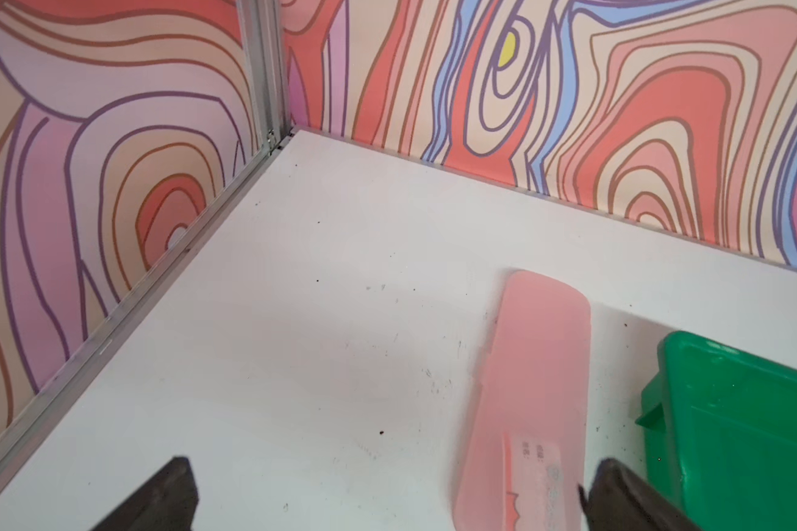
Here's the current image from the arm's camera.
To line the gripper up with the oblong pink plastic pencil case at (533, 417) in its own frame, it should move 4 in to the right and 6 in down.
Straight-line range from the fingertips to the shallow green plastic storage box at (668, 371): 10 in.
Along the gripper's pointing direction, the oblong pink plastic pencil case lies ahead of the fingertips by 6 in.
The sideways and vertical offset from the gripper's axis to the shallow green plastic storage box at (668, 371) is 7 in to the right and 4 in down.
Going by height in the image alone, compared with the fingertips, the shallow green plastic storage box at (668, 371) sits higher.
